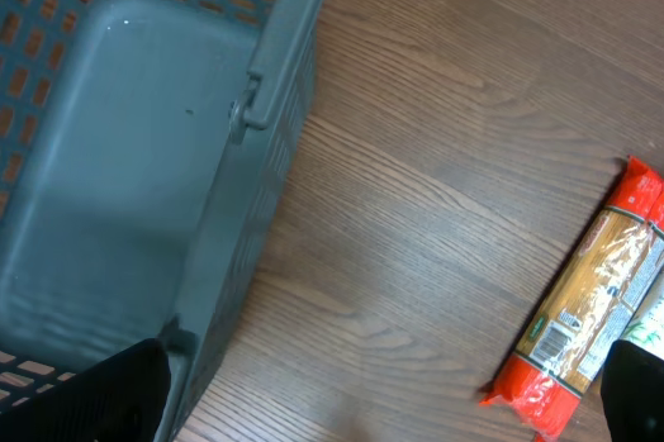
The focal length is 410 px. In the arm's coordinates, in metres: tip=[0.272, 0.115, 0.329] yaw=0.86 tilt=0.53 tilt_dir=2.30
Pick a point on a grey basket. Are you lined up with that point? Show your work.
Grey basket: pixel (142, 94)
Going straight down, the gripper lands at: (353, 272)
Offset right in the image ≈ -0.216 m
Offset up in the image ≈ 0.178 m
Image right, in the arm's axes = (cos(yaw), sin(yaw)) = (cos(0.86), sin(0.86)) = (0.652, 0.758)
Image up, in the arm's axes = (-sin(yaw), cos(yaw)) = (-0.758, 0.652)
Move = offset right × image right + offset up × image up = -0.216 × (0.652, 0.758) + 0.178 × (-0.758, 0.652) = (-0.276, -0.048) m
Target = tip + move = (0.272, 0.115) + (-0.276, -0.048) = (-0.004, 0.067) m
Length of the move = √((-0.276)² + (-0.048)²) = 0.280 m
Lined up (within 0.02 m)? 0.280 ≥ 0.02, so no
